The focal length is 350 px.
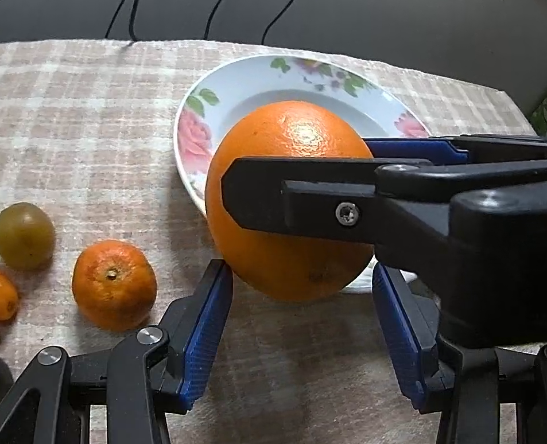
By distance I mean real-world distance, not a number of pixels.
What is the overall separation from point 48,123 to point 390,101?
0.808ft

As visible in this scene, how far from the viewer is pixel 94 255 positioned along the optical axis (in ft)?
0.439

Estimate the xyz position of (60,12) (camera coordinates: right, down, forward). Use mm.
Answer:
(-275, -245, 322)

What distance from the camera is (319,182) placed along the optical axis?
0.083 metres

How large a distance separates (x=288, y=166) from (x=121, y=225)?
0.410 feet

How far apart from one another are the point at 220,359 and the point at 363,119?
190 millimetres

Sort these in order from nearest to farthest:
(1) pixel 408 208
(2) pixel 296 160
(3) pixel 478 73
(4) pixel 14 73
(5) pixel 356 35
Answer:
(1) pixel 408 208 < (2) pixel 296 160 < (4) pixel 14 73 < (5) pixel 356 35 < (3) pixel 478 73

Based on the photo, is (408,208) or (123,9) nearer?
(408,208)

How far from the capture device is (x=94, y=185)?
0.182 metres

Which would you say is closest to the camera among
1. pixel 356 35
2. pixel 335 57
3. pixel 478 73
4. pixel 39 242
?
pixel 39 242

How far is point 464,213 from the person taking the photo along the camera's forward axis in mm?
43

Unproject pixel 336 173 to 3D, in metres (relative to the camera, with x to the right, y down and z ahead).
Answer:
(0.015, -0.011, 0.081)

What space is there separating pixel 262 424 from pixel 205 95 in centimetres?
18.1

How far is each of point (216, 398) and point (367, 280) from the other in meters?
0.089

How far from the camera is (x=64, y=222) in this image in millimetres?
167

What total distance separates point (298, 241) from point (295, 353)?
0.087 m

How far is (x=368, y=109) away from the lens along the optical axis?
0.246 metres

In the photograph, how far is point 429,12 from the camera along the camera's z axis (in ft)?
1.370

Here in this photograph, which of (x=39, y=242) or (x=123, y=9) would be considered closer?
(x=39, y=242)

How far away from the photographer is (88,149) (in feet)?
0.632

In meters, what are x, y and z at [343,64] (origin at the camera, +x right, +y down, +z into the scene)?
(0.068, -0.154, 0.317)

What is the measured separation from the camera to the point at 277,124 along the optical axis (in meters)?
0.111

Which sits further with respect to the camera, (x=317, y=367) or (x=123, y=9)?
(x=123, y=9)
